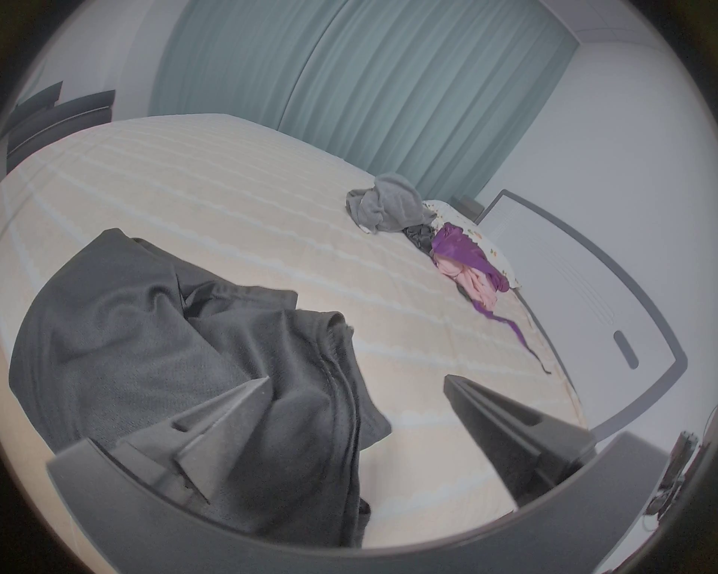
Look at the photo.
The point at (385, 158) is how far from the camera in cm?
133.2 cm
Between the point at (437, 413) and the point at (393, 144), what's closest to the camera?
the point at (437, 413)
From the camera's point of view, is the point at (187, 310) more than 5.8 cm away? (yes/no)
yes
